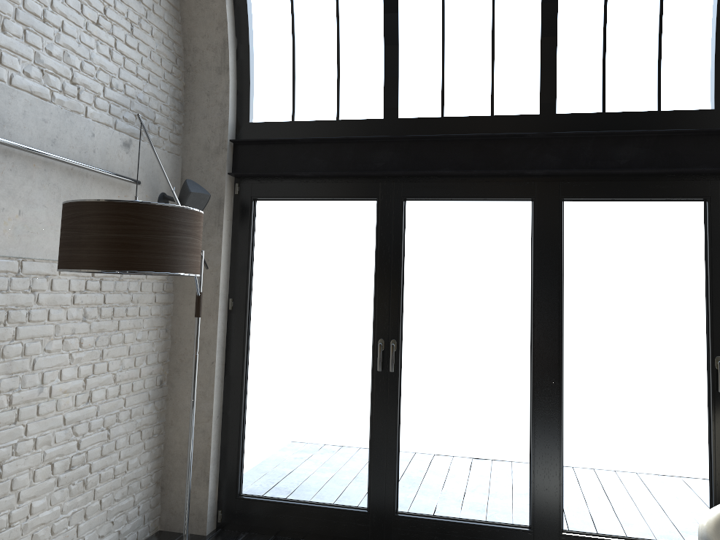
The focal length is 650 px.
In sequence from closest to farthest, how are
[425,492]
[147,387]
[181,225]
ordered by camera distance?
[181,225] → [147,387] → [425,492]

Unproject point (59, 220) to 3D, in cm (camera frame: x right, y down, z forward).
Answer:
(-154, -25, 328)

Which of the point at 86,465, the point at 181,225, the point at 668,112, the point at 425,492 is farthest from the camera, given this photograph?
the point at 425,492

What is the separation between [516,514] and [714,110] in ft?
10.3

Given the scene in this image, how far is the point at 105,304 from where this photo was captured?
3.70m

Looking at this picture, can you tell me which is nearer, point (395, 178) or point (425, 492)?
point (395, 178)

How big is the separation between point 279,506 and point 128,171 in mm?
2370

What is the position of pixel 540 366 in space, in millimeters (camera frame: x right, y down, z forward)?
(1109, 591, 4027)

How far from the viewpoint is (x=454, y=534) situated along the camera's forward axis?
4.11 m

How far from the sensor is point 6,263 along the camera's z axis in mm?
2957

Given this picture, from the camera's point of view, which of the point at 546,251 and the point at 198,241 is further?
the point at 546,251

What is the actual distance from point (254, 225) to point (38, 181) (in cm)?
162

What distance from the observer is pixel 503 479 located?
5.87 metres

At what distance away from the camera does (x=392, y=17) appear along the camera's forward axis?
4197mm

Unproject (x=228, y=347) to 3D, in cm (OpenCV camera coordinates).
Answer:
(-91, 53, 450)

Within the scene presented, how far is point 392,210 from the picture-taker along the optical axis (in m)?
4.27

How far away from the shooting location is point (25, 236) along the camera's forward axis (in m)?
3.06

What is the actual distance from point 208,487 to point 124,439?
701mm

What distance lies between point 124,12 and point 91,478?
2681 mm

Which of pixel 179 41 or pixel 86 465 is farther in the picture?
pixel 179 41

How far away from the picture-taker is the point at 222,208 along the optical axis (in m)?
4.40

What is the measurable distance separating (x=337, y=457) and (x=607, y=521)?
255cm

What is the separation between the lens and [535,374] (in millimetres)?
4031
